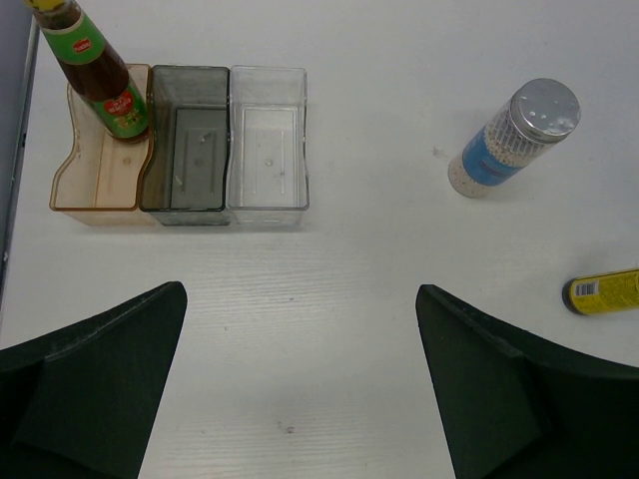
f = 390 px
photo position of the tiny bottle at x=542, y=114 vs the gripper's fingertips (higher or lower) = Higher
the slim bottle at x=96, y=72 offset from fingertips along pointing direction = 244 millimetres
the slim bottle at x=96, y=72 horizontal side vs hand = Left
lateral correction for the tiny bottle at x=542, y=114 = Right
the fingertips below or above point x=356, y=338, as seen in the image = Above
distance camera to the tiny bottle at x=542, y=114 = 325 millimetres
